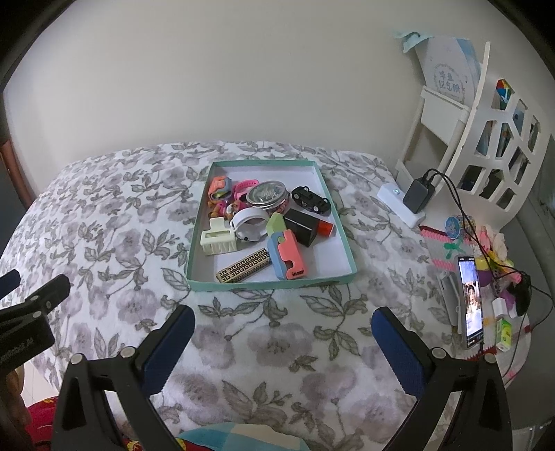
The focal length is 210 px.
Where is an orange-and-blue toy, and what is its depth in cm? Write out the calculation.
Location: (288, 263)
Edge pixels: (277, 231), (293, 279)
Size in pixels = √((293 − 277)² + (279 − 231)²) = 51 px
Real size ≈ 7.1 cm
Depth = focal length × real size ÷ size in pixels = 210 × 7.1 ÷ 51 = 29.2 cm
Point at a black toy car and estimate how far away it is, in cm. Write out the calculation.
Location: (301, 194)
Edge pixels: (293, 189), (329, 211)
Size in pixels = √((329 − 293)² + (211 − 189)²) = 42 px
Real size ≈ 7.7 cm
Depth = focal length × real size ÷ size in pixels = 210 × 7.7 ÷ 42 = 38.5 cm
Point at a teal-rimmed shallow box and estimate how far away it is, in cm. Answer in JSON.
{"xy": [328, 260], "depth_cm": 32.5}
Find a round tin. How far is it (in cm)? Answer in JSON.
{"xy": [270, 196], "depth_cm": 35.4}
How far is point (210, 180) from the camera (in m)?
0.404
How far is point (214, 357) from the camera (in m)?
0.224
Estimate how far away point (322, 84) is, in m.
0.449
